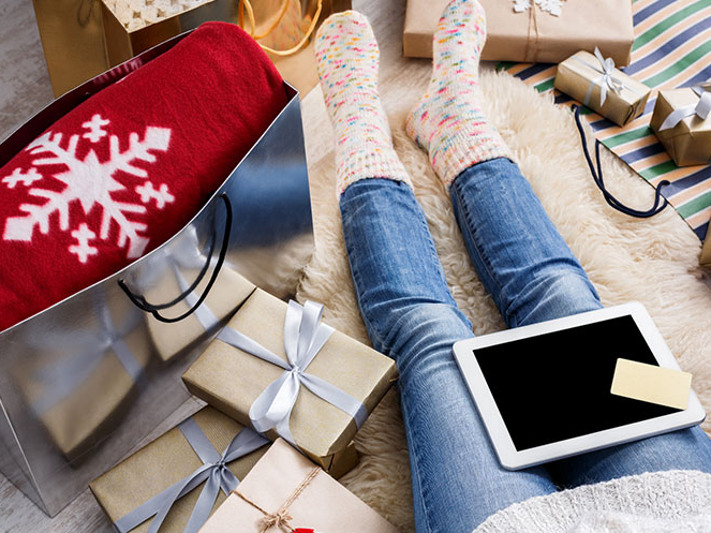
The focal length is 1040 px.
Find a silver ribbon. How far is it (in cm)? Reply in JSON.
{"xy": [294, 370], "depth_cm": 122.9}
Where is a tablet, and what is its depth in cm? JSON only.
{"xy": [567, 384], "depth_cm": 121.6}
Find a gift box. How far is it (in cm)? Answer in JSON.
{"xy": [292, 375], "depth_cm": 122.6}
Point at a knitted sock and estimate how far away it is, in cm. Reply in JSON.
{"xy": [455, 95], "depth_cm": 156.6}
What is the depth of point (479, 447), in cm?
115.7
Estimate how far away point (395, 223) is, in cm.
137.7
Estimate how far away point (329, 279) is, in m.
1.452
